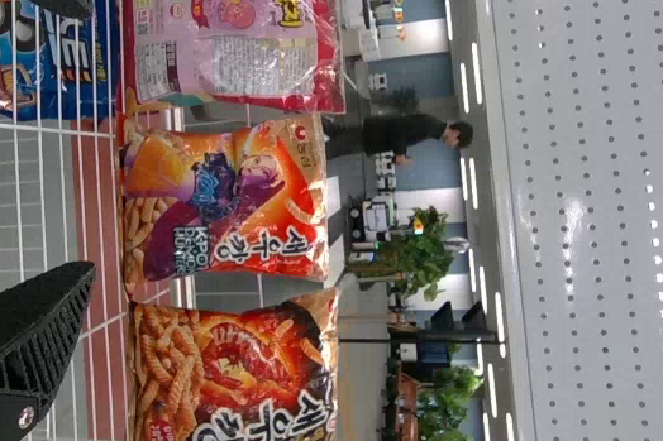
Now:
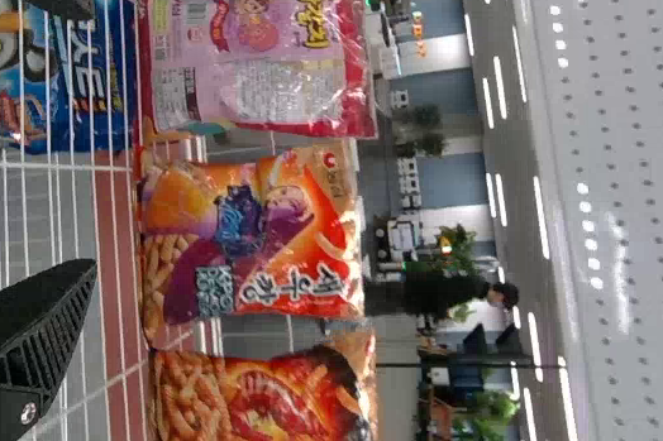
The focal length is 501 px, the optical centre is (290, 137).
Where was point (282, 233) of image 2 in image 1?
[255, 197]
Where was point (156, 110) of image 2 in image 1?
[138, 81]
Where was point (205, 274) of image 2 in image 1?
[183, 234]
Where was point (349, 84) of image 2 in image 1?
[321, 61]
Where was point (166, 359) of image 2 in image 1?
[145, 311]
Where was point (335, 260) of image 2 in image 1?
[303, 224]
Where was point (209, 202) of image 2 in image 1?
[187, 168]
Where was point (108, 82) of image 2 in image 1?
[93, 54]
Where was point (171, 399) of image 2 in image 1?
[149, 347]
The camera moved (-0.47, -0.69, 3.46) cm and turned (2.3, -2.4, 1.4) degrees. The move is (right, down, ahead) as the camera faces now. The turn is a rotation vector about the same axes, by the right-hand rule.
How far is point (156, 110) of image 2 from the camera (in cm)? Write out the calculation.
In image 1: (138, 81)
Lens distortion: small
Without the rotation = (138, 81) rotated by (-2.3, 2.4, -1.4) degrees = (160, 105)
Disparity in y = 105 - 110 = -5 px, too small to triangulate
Estimated depth ≈ 44.5 cm
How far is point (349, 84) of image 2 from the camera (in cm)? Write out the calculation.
In image 1: (321, 61)
Lens distortion: small
Without the rotation = (321, 61) rotated by (-2.3, 2.4, -1.4) degrees = (340, 80)
Disparity in x = 340 - 349 = -9 px, too small to triangulate
Estimated depth ≈ 46.6 cm
